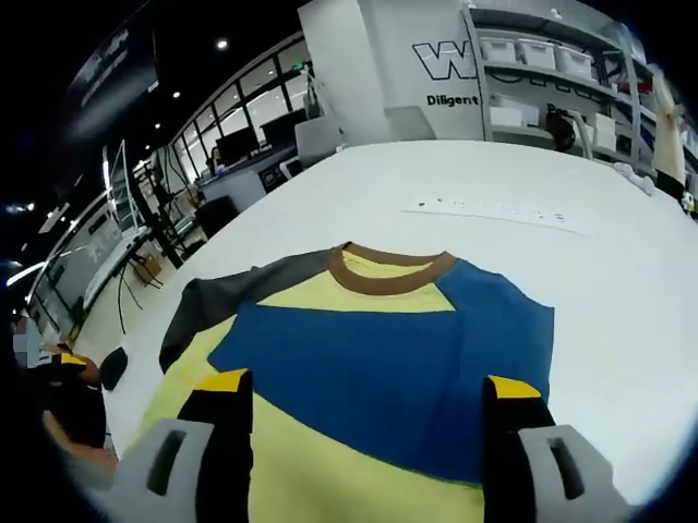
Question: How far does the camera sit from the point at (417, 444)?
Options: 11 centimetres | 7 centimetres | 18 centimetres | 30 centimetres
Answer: 11 centimetres

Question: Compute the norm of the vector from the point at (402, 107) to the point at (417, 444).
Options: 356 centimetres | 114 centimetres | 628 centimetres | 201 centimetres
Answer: 201 centimetres

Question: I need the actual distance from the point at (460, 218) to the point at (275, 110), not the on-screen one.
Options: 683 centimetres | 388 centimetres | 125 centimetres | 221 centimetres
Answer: 388 centimetres

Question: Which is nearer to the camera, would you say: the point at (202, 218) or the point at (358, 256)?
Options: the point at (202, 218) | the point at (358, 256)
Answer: the point at (358, 256)

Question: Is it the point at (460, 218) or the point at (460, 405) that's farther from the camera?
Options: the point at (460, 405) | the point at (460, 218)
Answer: the point at (460, 218)

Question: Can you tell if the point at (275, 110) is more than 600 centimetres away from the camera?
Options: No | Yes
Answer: No

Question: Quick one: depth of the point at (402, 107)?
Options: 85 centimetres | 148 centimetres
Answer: 148 centimetres

